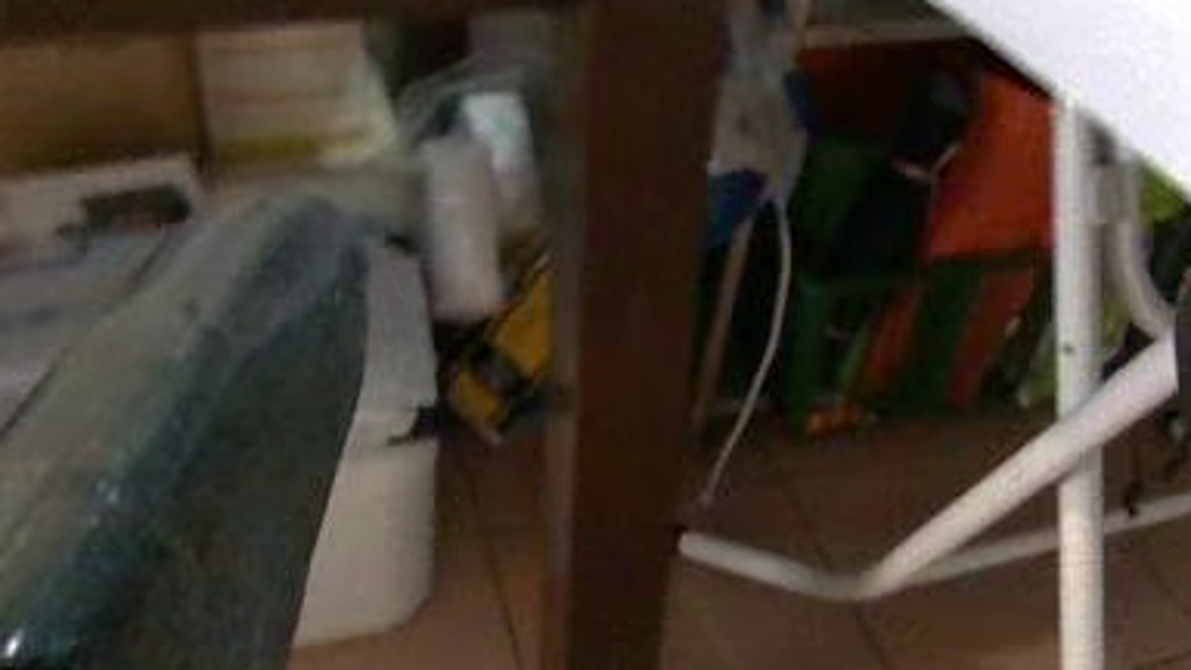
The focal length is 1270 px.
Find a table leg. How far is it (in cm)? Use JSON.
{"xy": [643, 35], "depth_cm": 53.6}
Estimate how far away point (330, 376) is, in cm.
9.1
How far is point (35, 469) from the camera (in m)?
0.06
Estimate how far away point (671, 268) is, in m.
0.61
